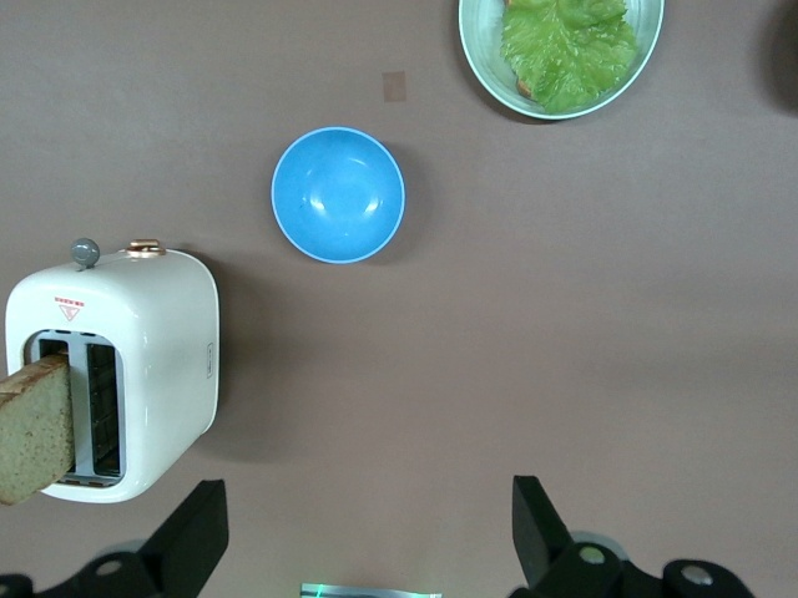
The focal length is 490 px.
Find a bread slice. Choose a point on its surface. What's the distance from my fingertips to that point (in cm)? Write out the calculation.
Where the fingertips would meet: pixel (372, 486), depth ≈ 16.4 cm
Bread slice: pixel (31, 430), depth ≈ 39.8 cm
Ahead = object depth - fingertip depth = 39.8 - 16.4 = 23.4 cm
Right of the fingertips ≈ -29.8 cm
Down from the fingertips ≈ 4.3 cm
Total distance = sqrt(ahead^2 + right^2 + down^2) = sqrt(23.4^2 + (-29.8)^2 + 4.3^2) = 38.1 cm
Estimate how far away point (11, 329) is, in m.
0.41
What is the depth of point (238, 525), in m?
0.64
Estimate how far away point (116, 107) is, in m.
0.52
